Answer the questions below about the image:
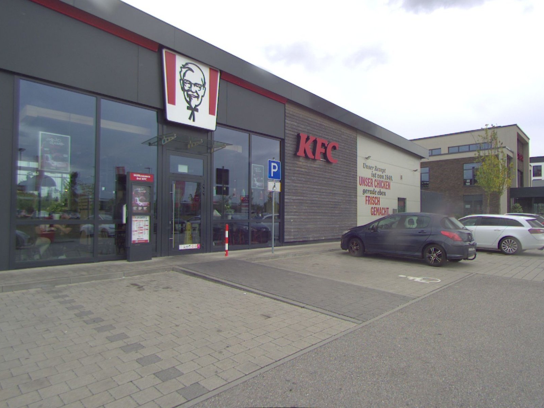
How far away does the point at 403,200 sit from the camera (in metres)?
21.6

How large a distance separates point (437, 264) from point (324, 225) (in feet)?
21.5

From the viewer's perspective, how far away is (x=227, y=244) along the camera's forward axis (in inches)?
451

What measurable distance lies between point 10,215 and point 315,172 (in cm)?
1067

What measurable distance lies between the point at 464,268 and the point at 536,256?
14.9 ft

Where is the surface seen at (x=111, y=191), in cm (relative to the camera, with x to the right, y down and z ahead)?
(-415, -30, 880)

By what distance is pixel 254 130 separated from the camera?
12.3 metres

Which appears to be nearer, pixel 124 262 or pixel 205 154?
pixel 124 262

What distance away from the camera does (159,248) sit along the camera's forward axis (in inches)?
384

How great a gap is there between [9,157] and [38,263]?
2.28m

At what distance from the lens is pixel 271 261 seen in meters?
9.08

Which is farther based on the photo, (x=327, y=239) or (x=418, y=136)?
(x=418, y=136)

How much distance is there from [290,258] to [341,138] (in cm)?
881

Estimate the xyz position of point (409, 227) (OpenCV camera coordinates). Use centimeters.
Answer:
(411, 68, 986)

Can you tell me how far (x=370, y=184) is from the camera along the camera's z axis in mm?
18437

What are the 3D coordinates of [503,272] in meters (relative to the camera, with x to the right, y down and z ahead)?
(5.75, 1.63, 8.11)

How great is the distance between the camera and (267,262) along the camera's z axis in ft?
28.1

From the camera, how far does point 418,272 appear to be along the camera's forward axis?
25.9 ft

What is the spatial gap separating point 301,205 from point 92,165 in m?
8.00

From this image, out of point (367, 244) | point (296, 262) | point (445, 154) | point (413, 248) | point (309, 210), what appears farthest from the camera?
point (445, 154)

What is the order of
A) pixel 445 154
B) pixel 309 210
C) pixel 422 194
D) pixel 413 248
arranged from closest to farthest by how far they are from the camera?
pixel 413 248 < pixel 309 210 < pixel 422 194 < pixel 445 154

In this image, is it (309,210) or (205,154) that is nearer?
(205,154)

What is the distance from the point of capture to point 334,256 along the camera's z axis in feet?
34.0
